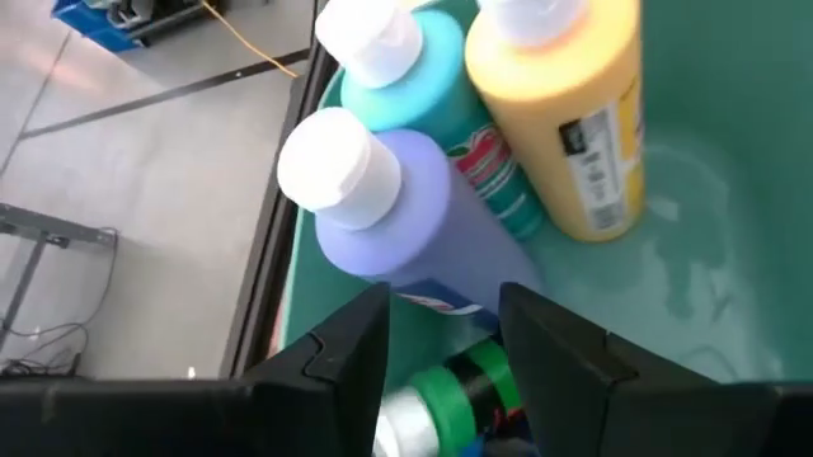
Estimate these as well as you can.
(1) Working up from the photo's lower edge, would the green bottle near (x=473, y=378) be met sooner than the yellow bottle near (x=573, y=103)?
Solution: yes
(2) Suppose a leash fixed at the camera lets a toy go as far as the lavender-blue bottle near (x=380, y=202) at most. Could the toy get to the green bottle near (x=473, y=378)?
Solution: no
(3) If a robot told to pick up whichever of the yellow bottle near (x=573, y=103) or the lavender-blue bottle near (x=380, y=202) is on the left grabbed the wrong one, which did it grab?
Solution: the yellow bottle
(4) Going sideways from the left border of the picture to the yellow bottle near (x=573, y=103), would the path cross the teal bottle near (x=437, y=88)'s horizontal position?
Solution: yes
